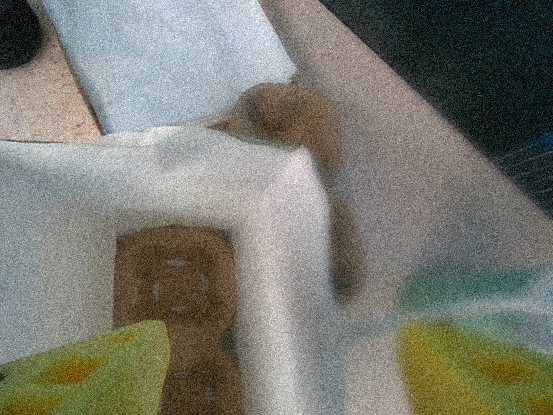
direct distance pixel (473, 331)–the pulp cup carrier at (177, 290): 27.7 centimetres
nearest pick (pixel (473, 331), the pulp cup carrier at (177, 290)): Pixel (473, 331)
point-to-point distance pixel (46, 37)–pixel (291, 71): 27.0 centimetres
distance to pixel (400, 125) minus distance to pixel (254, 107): 13.7 centimetres
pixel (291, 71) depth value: 36.8 centimetres
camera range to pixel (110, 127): 32.1 centimetres
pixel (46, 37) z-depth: 36.5 centimetres
